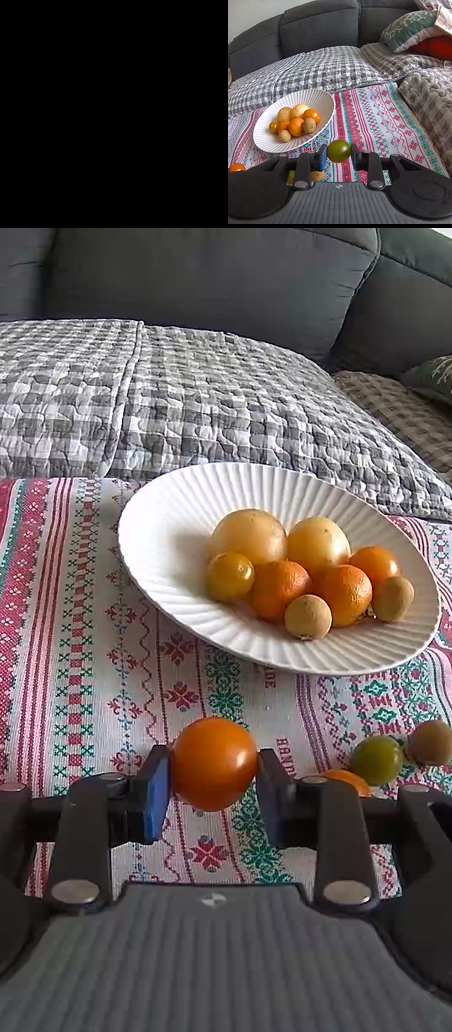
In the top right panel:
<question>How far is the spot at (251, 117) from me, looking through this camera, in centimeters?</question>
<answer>About 37.6 cm.</answer>
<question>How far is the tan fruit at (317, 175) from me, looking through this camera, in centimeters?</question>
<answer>About 18.1 cm.</answer>
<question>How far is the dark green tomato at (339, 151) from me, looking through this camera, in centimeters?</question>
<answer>About 12.8 cm.</answer>
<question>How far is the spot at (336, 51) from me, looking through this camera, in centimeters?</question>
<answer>About 65.5 cm.</answer>
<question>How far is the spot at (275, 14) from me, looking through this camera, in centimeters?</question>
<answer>About 80.0 cm.</answer>
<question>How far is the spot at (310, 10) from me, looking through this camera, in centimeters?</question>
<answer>About 67.0 cm.</answer>
